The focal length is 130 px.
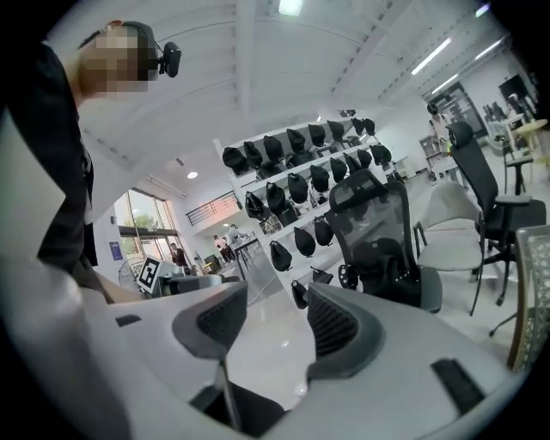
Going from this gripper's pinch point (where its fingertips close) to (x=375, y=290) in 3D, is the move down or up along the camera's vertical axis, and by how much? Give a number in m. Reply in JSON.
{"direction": "down", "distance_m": 0.346}

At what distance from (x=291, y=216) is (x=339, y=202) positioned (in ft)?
1.703

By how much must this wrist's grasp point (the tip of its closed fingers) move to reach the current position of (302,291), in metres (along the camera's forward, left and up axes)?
(0.825, -0.209, -0.518)

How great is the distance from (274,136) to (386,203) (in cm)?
107.2

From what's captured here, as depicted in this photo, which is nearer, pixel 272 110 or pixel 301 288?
pixel 301 288

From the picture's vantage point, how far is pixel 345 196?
744 mm

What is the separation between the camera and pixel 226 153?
0.936m

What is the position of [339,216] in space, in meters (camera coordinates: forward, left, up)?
(0.851, -0.430, 0.017)

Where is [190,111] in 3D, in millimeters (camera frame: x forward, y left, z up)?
(1239, 1176, 1466)

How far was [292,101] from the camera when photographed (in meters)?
1.892

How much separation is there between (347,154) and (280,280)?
1419mm

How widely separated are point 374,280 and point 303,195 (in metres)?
0.774

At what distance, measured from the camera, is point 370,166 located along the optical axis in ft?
4.375

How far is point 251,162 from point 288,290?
42.60 inches

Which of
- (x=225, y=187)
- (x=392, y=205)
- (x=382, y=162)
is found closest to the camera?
(x=392, y=205)

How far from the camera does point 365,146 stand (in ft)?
4.254

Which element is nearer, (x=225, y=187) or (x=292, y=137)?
(x=292, y=137)

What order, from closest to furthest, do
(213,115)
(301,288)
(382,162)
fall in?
(301,288) < (382,162) < (213,115)

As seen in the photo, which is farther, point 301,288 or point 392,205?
point 301,288

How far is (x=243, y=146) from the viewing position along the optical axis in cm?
100.8

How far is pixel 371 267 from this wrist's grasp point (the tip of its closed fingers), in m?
0.841

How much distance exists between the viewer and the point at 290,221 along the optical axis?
1.213 metres

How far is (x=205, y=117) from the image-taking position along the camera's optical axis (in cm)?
146.9

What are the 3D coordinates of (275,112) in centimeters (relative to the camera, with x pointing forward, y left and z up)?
(200.7, 3.6, 201.0)

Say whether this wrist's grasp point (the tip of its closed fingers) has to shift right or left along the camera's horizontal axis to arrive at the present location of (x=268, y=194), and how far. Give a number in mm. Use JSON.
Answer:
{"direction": "left", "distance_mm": 60}

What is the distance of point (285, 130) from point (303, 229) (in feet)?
3.154

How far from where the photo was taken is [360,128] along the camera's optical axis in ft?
4.159
